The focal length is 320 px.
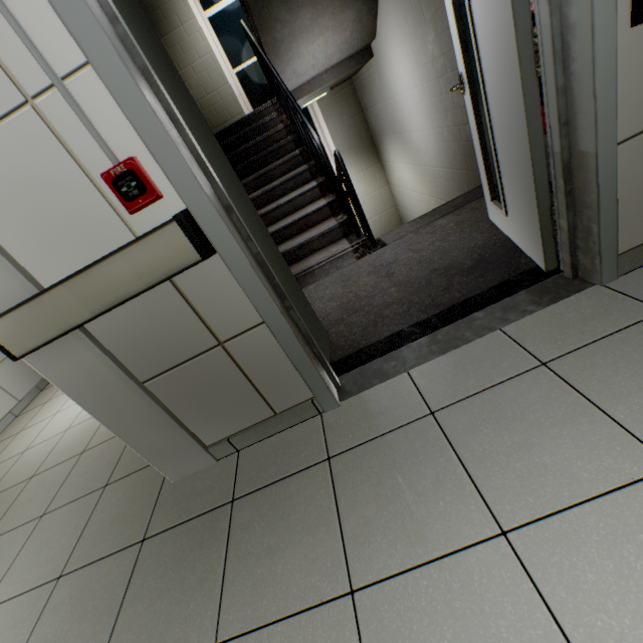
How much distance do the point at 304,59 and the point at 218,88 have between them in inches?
103

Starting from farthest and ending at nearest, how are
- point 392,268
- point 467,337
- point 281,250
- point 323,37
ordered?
point 323,37
point 281,250
point 392,268
point 467,337

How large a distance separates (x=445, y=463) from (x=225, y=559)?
3.12 ft

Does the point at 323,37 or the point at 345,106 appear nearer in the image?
the point at 323,37

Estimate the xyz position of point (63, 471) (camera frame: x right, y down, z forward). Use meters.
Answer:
(-1.95, 1.14, 2.43)

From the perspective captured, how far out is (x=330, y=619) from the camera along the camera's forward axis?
0.98m

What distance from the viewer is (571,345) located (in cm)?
135

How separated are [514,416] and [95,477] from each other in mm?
2545

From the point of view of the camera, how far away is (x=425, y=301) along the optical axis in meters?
2.07

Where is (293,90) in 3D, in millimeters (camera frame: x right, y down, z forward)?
(-414, -3454, 4816)

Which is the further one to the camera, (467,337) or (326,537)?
(467,337)

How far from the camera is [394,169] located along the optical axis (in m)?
6.27

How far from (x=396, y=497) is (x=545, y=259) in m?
1.46

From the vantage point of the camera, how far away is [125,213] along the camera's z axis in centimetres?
115

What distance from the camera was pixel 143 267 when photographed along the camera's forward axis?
1198 mm

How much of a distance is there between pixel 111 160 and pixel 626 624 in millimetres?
1869

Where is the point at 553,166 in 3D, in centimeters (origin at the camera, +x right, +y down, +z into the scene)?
(103, -69, 142)

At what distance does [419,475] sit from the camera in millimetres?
1205

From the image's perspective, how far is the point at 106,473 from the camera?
7.05 ft

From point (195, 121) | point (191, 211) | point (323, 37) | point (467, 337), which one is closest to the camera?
point (191, 211)

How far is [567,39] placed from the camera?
3.75 ft

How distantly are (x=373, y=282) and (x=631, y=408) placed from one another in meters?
1.76

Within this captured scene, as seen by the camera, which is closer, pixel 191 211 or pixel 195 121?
pixel 191 211
